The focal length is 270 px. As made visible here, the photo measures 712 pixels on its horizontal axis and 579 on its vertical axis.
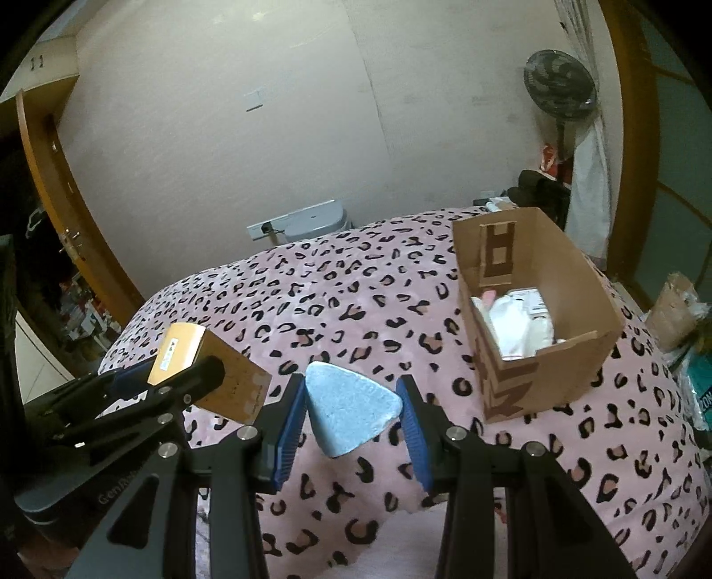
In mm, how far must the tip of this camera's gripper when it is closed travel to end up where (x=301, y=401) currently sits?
32

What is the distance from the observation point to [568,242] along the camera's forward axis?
247mm

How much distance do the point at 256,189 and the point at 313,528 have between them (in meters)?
1.397

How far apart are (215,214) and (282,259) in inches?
35.74

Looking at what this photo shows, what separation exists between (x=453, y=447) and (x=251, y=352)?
1.501ft

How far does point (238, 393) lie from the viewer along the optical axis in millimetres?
169

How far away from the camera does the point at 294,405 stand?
0.321 ft

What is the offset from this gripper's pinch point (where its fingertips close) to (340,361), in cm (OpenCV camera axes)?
(-1.7, 4.6, 29.3)

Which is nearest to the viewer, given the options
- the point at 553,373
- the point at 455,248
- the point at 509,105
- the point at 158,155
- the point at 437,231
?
the point at 553,373

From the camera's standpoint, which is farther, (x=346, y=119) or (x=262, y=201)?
(x=262, y=201)

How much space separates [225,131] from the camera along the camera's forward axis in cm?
102.9

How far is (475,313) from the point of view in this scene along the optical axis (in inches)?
9.85

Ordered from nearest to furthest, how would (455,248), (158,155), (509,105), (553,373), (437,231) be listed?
(553,373) → (455,248) → (437,231) → (509,105) → (158,155)

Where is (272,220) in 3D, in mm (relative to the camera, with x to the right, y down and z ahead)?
(-415, -468, 1367)

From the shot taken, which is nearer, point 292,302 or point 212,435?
point 212,435

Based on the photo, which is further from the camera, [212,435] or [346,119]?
[346,119]

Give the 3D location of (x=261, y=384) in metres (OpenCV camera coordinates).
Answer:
(-0.066, 0.056, 0.192)

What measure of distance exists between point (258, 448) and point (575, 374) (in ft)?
0.978

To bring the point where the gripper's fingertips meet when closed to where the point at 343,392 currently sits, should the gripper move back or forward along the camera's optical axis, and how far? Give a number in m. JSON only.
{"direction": "back", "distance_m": 0.024}

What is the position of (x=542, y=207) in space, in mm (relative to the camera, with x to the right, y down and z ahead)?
(913, -478, 1005)

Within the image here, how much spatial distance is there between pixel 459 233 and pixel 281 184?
44.88 inches

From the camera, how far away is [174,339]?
0.468 feet

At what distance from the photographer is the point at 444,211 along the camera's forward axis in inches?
28.58

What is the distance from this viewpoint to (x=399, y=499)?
0.849 ft

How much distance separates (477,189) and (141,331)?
1591mm

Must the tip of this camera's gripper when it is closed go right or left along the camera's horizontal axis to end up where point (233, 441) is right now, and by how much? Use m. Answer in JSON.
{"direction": "left", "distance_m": 0.037}

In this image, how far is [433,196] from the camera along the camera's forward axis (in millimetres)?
1280
